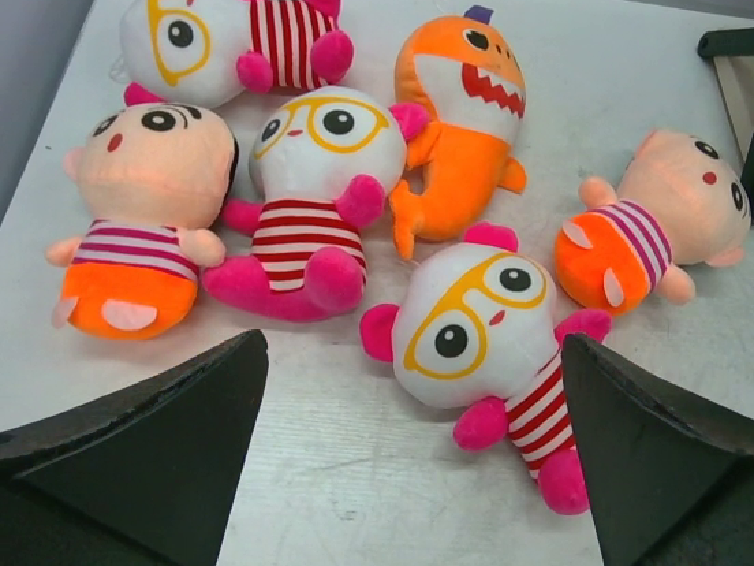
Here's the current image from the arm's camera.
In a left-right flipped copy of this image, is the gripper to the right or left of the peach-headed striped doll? Left
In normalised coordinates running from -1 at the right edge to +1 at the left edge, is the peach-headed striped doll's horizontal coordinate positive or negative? Positive
